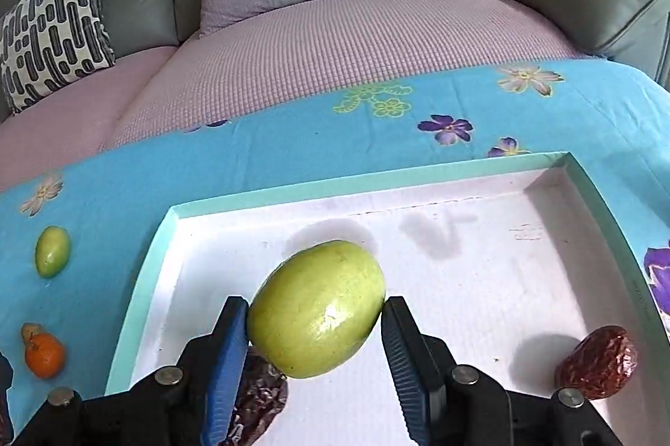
grip width for the green fruit at pixel [315, 309]: 2 inches.
Euclidean the green fruit at pixel [315, 309]–the reddish date at pixel [602, 363]: 5 inches.
the green fruit at pixel [315, 309] depth estimate: 4 inches.
